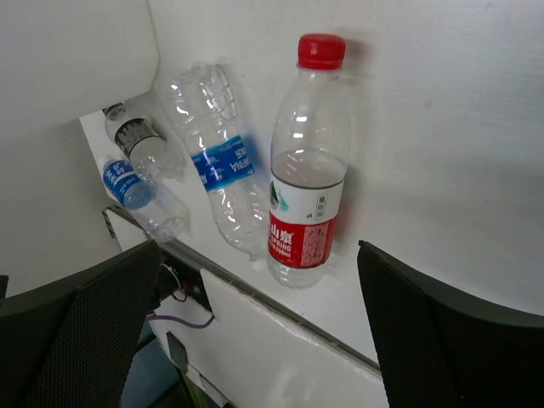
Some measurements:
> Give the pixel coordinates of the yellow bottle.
Yellow bottle not found
> Give the pixel coordinates of the red-labelled bottle.
(308, 170)
> Locate a blue-labelled bottle and estimate the distance from the camera (centimeters).
(219, 166), 33.3 centimetres
> Looking at this photo, would you say pixel (326, 137) is nearer to the camera than pixel (471, 353)? True or false?
False
